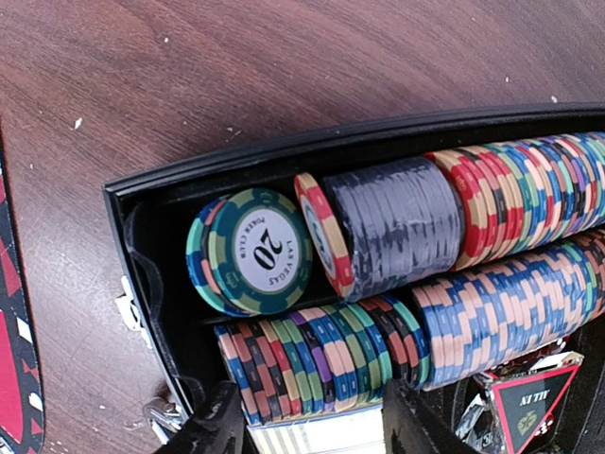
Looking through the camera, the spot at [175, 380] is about 9.8 cm away.
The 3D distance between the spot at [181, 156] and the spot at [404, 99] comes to 9.1 cm.
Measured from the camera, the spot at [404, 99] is 11.8 cm away.
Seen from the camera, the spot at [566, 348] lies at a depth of 11.9 cm.
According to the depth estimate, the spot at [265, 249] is 9.8 cm from the camera.
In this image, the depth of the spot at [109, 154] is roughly 11.6 cm.
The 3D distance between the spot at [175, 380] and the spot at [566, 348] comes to 18.2 cm.
